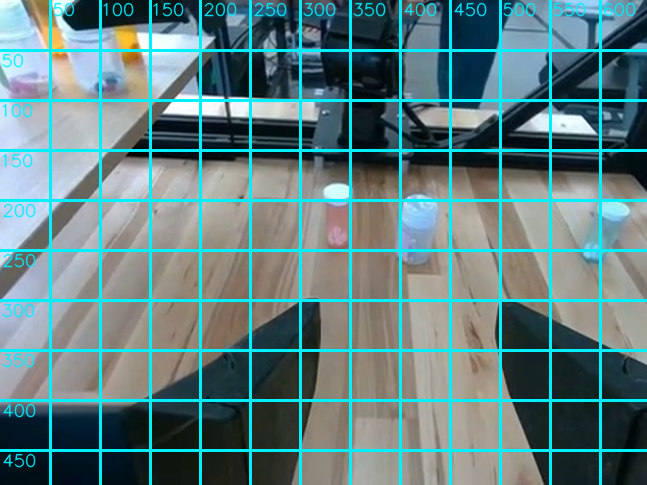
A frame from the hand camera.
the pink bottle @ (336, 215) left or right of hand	left
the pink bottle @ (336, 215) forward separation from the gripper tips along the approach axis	29.2 cm
